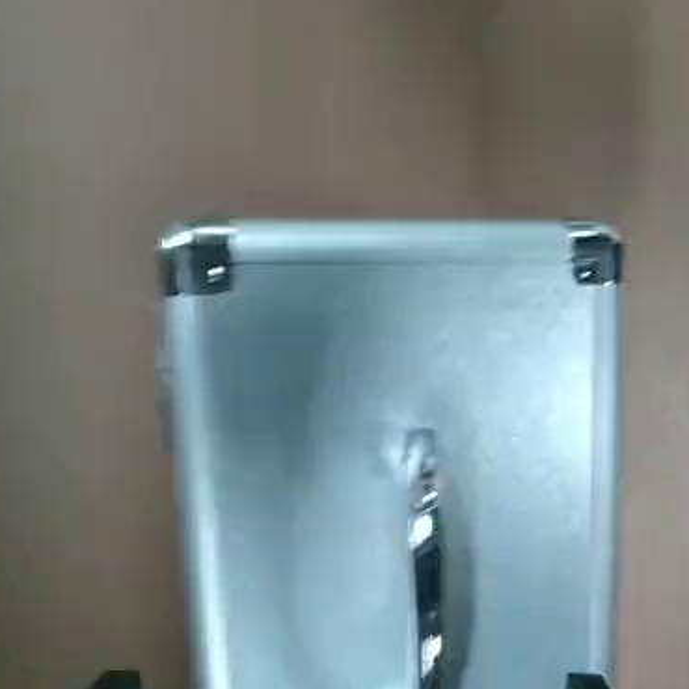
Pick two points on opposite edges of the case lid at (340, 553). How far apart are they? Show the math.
Real size ≈ 15.8 cm
Edges: (187, 553), (617, 553)
Apparent size = 617 - 187 = 430 px
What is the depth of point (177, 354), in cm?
22.5
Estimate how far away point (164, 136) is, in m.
0.355
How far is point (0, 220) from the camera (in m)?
0.343
